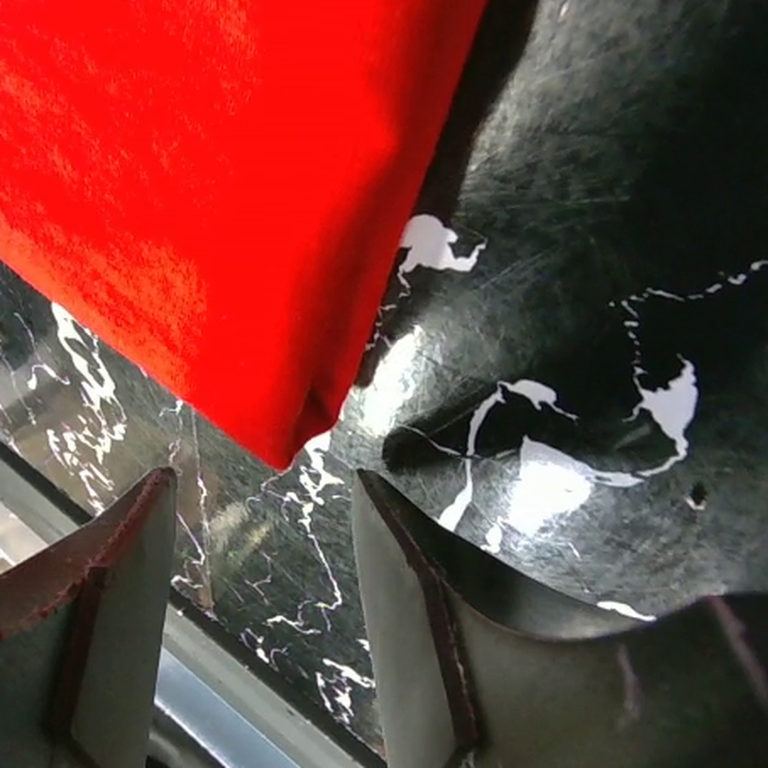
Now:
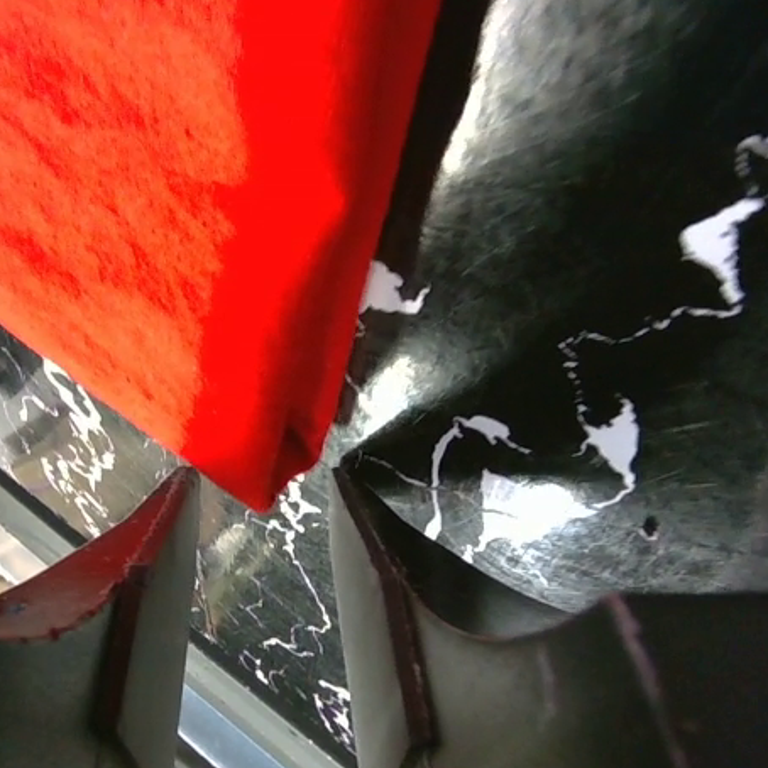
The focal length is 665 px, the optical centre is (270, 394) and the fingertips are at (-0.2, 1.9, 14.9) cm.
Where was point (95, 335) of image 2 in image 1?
[119, 285]
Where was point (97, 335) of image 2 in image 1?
[121, 285]
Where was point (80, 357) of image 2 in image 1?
[101, 308]
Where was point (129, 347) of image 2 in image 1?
[154, 297]
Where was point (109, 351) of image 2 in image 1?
[132, 301]
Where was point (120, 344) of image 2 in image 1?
[146, 293]
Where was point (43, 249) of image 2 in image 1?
[68, 195]
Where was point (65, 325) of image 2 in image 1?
[87, 274]
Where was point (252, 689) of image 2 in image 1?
[252, 668]
